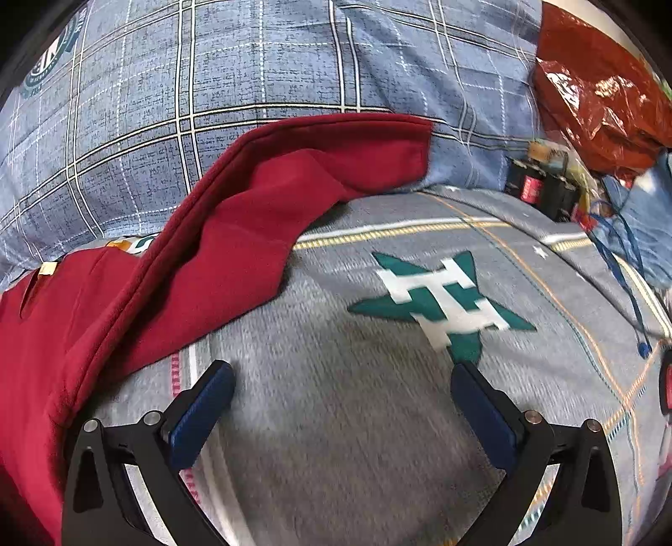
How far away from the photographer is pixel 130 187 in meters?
0.199

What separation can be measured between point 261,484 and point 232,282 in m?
0.101

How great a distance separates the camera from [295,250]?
0.556 feet

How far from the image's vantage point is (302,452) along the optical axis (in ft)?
0.255

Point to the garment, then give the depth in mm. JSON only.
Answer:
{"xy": [189, 269], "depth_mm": 129}

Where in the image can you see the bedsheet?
[357,440]

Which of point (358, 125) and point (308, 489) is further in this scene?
point (358, 125)

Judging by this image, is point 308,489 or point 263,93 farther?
point 263,93

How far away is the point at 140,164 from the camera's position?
0.190m

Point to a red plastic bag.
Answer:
(596,100)

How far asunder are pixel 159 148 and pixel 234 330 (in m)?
0.220

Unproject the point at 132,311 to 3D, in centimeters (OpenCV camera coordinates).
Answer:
(-10.8, 1.5, 10.1)

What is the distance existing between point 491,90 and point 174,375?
44.2cm

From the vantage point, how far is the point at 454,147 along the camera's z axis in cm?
25.9

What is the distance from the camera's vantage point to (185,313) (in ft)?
0.381

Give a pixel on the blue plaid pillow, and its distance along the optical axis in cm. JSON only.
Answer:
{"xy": [251, 75], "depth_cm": 18.0}

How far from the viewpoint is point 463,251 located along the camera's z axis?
17.5cm

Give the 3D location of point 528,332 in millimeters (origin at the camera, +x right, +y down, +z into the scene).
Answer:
(115, 31, 123)

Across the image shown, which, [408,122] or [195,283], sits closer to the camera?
[195,283]

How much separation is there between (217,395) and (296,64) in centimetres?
27.7

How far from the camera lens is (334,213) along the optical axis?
206 mm
